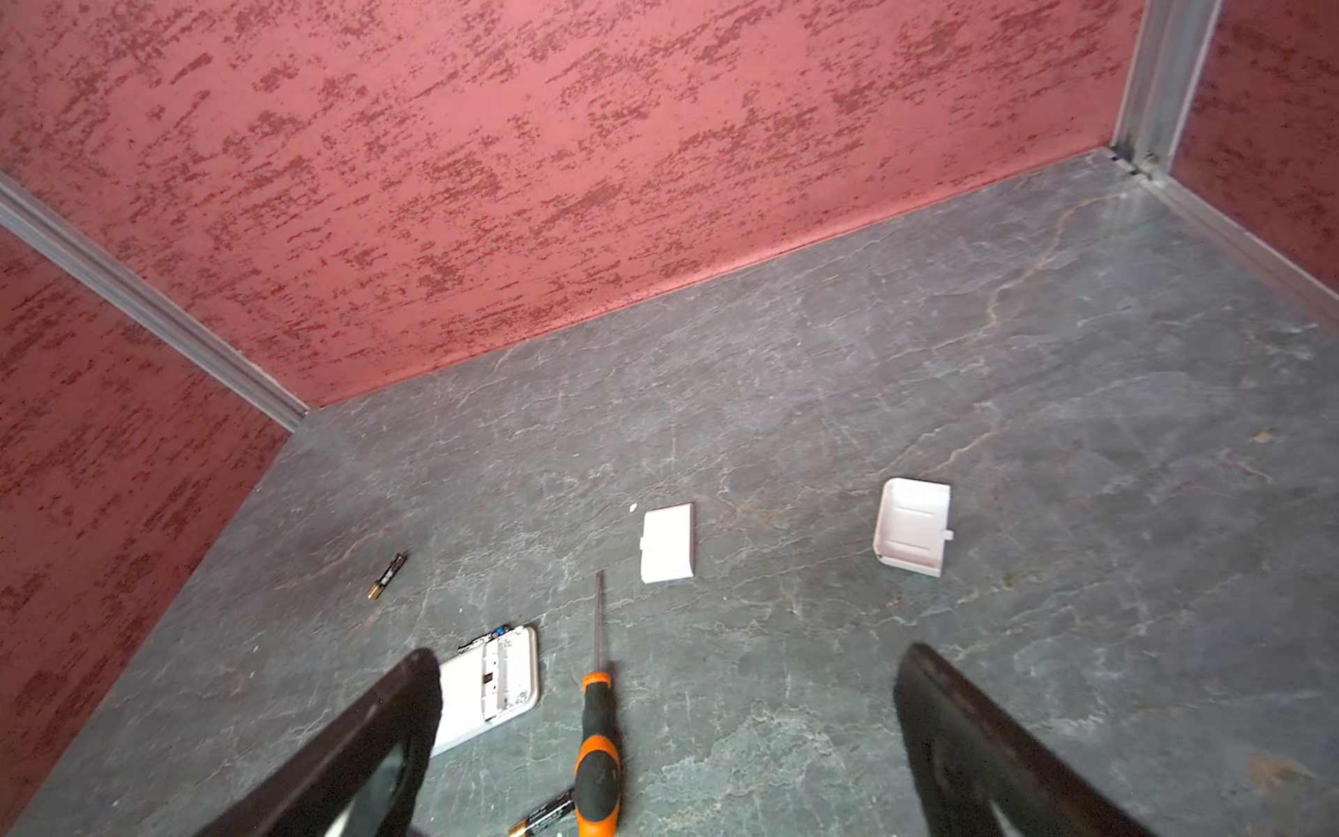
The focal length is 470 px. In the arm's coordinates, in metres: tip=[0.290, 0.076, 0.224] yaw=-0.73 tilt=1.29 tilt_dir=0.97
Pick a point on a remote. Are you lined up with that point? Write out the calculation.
Remote: pixel (494, 688)
Spot straight below the gripper: (832, 817)
Offset right in the picture ~ -0.212 m
Offset up in the picture ~ 0.077 m
Picture right, in the arm's axes = (cos(yaw), sin(yaw)) = (cos(-0.73), sin(-0.73)) = (0.745, -0.667)
Picture up, in the arm's axes = (-sin(yaw), cos(yaw)) = (0.667, 0.745)
Move = offset right * picture right + offset up * picture up = -0.212 * (0.745, -0.667) + 0.077 * (0.667, 0.745) = (-0.107, 0.199) m
New position = tip + move = (0.290, 0.076) + (-0.107, 0.199) = (0.183, 0.275) m
Distance to move = sqrt((-0.107)**2 + 0.199**2) = 0.226 m
Lined up (within 0.02 m)? 0.226 >= 0.02, so no
